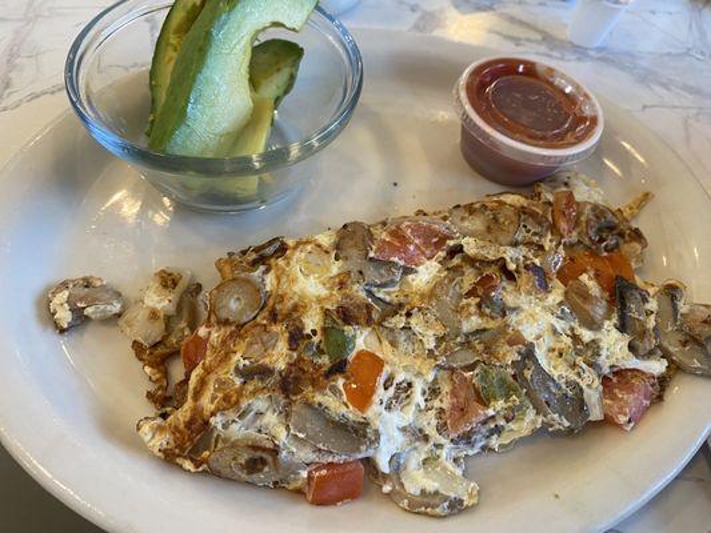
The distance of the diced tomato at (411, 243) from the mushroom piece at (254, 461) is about 10.5 cm.
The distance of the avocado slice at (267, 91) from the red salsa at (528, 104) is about 11.8 cm.
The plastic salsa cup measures 6.6 cm across.
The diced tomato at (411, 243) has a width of 1.8 cm.
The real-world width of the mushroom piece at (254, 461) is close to 1.8 cm.
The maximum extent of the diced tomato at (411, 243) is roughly 3.1 cm.
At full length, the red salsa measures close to 6.0 cm.
